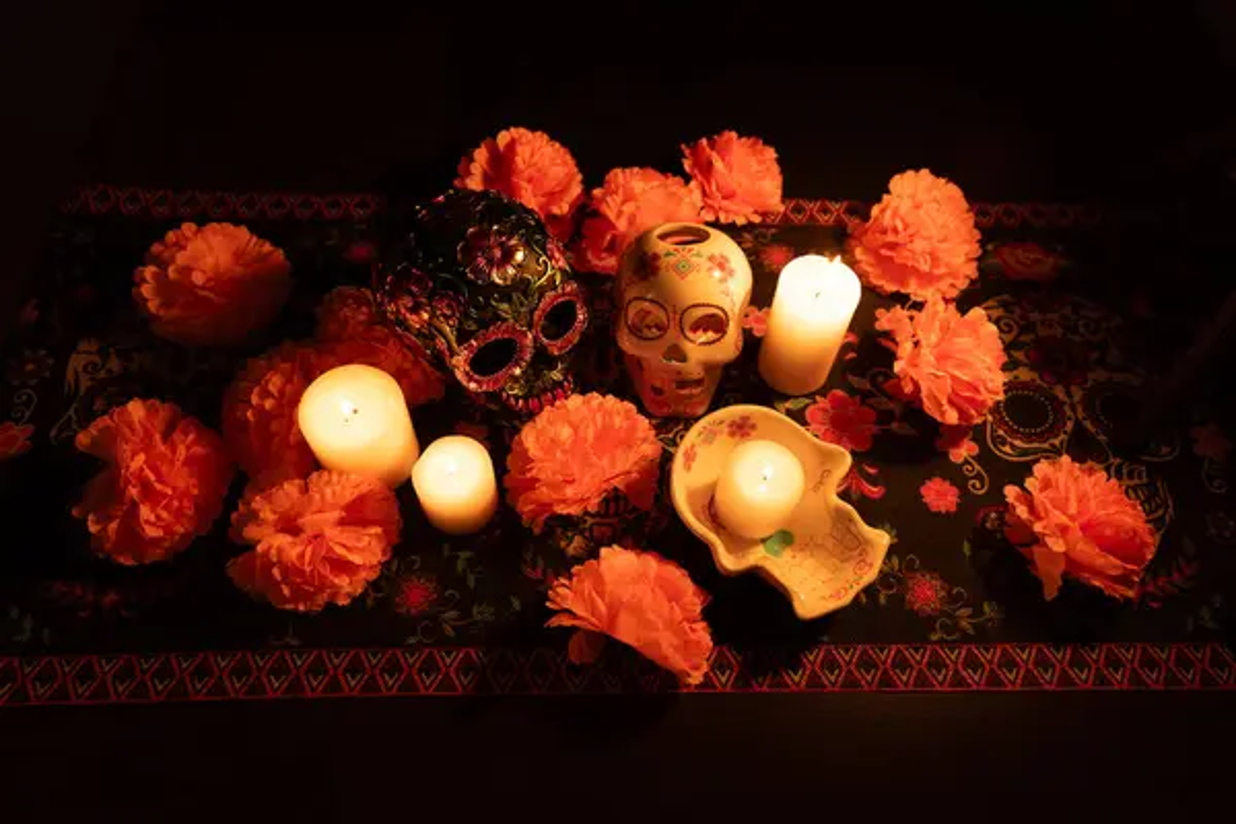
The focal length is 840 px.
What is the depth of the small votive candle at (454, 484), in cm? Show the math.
Endpoints: (454, 435), (454, 534)
Real span ≈ 9.3 cm
Apparent span = 534 - 435 = 99 px
Distance = focal length × real span / apparent span = 840 × 9.3 / 99 = 78.9 cm
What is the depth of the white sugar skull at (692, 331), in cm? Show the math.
Endpoints: (683, 222), (683, 417)
Real span ≈ 18.1 cm
Apparent span = 417 - 222 = 195 px
Distance = focal length × real span / apparent span = 840 × 18.1 / 195 = 78.0 cm
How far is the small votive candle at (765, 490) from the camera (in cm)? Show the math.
Endpoints: (758, 439), (758, 541)
Real span ≈ 9.1 cm
Apparent span = 541 - 439 = 102 px
Distance = focal length × real span / apparent span = 840 × 9.1 / 102 = 74.9 cm
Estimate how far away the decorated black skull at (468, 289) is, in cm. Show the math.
Endpoints: (490, 191), (490, 405)
Real span ≈ 19.1 cm
Apparent span = 405 - 191 = 214 px
Distance = focal length × real span / apparent span = 840 × 19.1 / 214 = 75.0 cm
